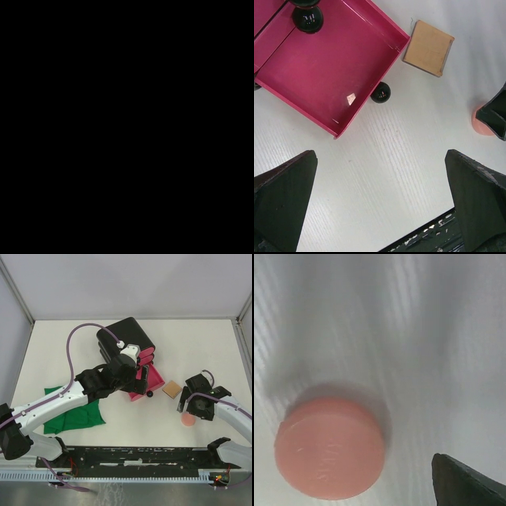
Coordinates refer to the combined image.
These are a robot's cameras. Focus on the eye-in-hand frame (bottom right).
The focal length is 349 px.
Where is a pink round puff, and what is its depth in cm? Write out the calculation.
Location: (330, 446)
Endpoints: (328, 500), (332, 388)
Size in pixels = √((332 − 328)² + (500 − 388)²) = 112 px
Actual size ≈ 5.9 cm
Distance from the camera = focal length × actual size / size in pixels = 349 × 5.9 / 112 = 18.4 cm
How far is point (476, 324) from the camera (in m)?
0.151
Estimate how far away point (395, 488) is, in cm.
20.1
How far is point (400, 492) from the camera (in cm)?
20.2
